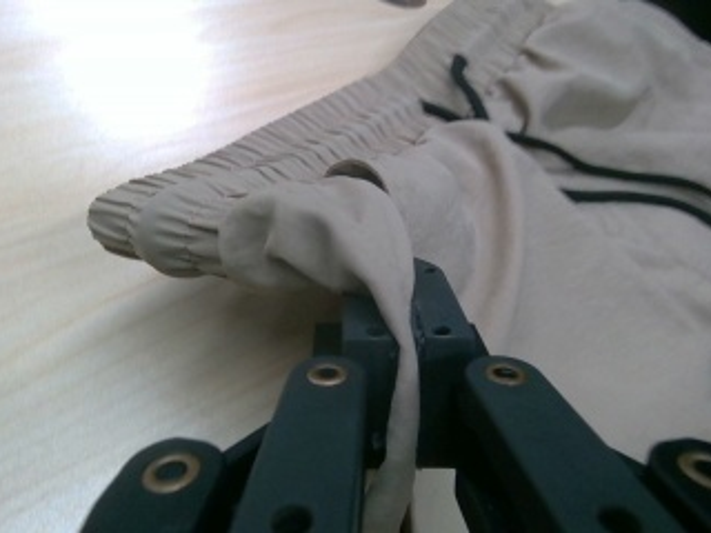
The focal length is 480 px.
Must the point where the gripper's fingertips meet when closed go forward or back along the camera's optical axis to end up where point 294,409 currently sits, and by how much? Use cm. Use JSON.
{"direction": "back", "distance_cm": 4.9}

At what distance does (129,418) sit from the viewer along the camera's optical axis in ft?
0.44

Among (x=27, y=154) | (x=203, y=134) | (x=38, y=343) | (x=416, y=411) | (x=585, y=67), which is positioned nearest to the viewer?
(x=416, y=411)

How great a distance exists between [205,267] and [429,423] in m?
0.07

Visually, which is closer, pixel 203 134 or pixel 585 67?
pixel 203 134

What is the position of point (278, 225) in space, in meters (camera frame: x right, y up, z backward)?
(-0.016, 0.008, -0.098)

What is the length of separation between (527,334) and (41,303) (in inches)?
6.74

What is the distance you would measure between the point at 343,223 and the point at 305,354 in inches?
2.98

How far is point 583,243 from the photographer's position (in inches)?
8.66

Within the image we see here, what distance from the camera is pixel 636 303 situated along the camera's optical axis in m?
0.21

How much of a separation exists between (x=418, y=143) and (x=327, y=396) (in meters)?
0.17

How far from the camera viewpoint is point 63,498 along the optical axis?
11.9 centimetres

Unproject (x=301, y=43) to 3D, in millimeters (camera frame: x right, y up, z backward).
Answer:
(-30, 123, -263)

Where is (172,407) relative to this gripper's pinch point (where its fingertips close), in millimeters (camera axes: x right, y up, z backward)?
(-61, -35, -26)

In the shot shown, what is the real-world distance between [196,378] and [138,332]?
2.4 cm

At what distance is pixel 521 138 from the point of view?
0.816ft

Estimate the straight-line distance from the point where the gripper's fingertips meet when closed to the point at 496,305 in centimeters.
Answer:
8.8

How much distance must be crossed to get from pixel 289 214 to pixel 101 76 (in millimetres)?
161

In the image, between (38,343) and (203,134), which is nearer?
(38,343)

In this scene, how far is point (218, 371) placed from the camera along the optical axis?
0.15m

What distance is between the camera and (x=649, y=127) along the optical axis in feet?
0.92

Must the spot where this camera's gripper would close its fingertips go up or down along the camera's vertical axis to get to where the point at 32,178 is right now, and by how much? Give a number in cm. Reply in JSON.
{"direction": "up", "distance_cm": 3.8}

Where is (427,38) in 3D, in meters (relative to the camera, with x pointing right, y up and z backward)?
(0.039, 0.122, -0.259)

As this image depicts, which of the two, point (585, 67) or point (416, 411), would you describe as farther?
point (585, 67)

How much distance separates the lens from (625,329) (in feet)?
0.67

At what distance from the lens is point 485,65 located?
0.857 feet

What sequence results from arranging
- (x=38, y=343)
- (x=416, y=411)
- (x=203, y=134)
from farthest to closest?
(x=203, y=134) > (x=38, y=343) > (x=416, y=411)
